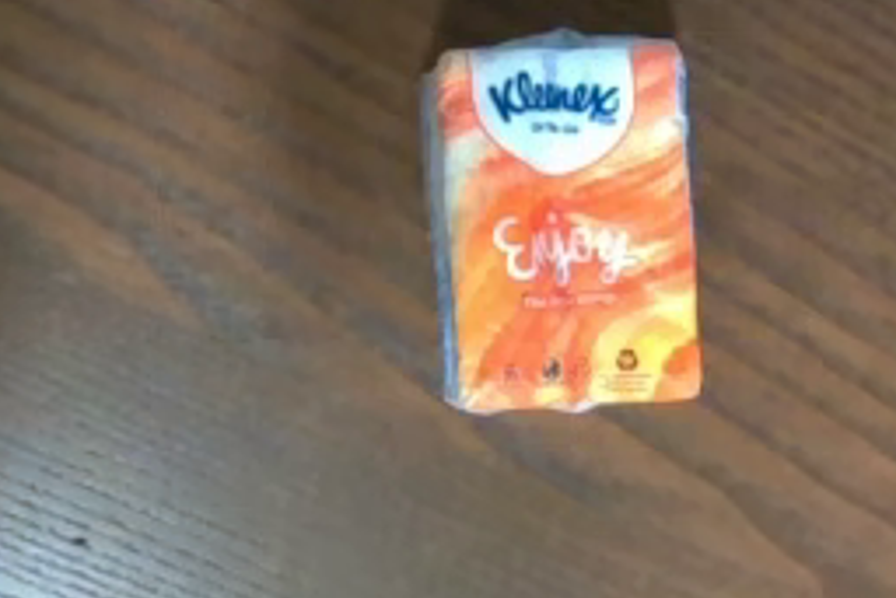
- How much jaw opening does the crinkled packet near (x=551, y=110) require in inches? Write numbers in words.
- two inches
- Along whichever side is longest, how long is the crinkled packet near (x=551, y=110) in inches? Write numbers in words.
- three inches
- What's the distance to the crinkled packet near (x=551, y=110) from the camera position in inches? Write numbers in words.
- nine inches
